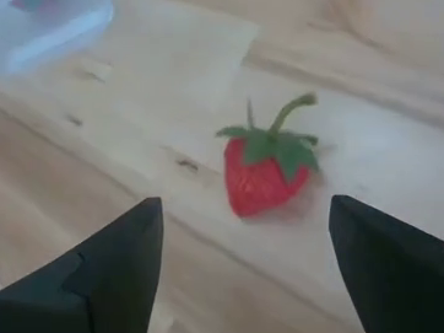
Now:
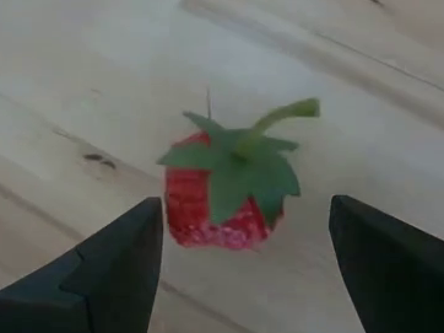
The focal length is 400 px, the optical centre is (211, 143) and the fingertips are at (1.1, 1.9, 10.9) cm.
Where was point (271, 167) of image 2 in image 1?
[293, 145]
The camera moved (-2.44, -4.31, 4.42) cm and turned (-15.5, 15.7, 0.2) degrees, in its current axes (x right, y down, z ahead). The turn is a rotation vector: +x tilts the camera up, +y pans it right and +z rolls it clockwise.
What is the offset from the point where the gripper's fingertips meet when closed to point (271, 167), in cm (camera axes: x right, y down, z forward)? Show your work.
Same point in image 1: (293, 145)
Lens distortion: small
With the camera's turn undone = (293, 145) rotated by (15.5, -15.7, -0.2) degrees = (182, 34)
Disparity in y = 34 - 167 = -133 px
Pixels from centre = 34 - 143 = -109 px
Depth = (focal length * move down - pixels from centre * move ahead) / disparity = (400 * (-4.31) - (-109) * 4.42) / (-133) = (-1724 - (-481.78)) / (-133) = -1242.22 / (-133) = 9.3 cm
Right of the camera = (x - centre x) * depth / focal length = (271 - 211) * 9.3 / 400 = 1.4 cm
Down from the camera = (y - centre y) * depth / focal length = (167 - 143) * 9.3 / 400 = 0.6 cm
From the fingertips = (right, down, depth) - fingertips = (1.4, 0.6, 9.3) - (1.1, 1.9, 10.9) = (0.3, -1.3, -1.6) cm
Between the fingers? maybe
